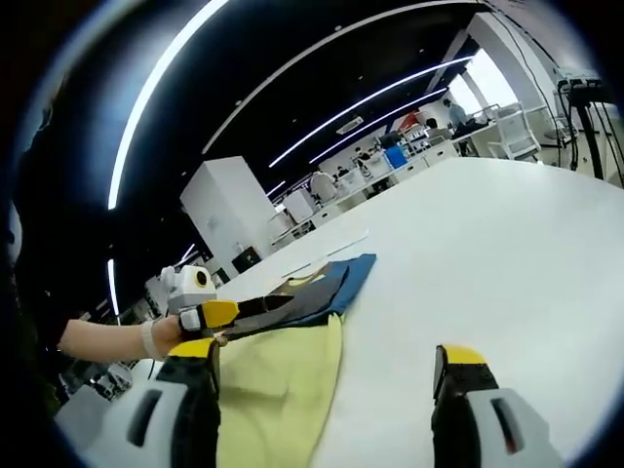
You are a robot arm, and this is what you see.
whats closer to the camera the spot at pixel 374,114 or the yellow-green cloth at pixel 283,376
the yellow-green cloth at pixel 283,376
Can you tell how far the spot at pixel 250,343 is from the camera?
29.8cm
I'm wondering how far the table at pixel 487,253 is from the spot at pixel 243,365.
33.7cm
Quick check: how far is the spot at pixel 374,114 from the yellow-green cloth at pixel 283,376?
616.0cm
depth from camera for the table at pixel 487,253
16.3cm
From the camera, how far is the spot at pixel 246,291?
74.6cm
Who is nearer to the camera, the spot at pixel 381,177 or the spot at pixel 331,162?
the spot at pixel 381,177
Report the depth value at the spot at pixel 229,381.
21.8cm
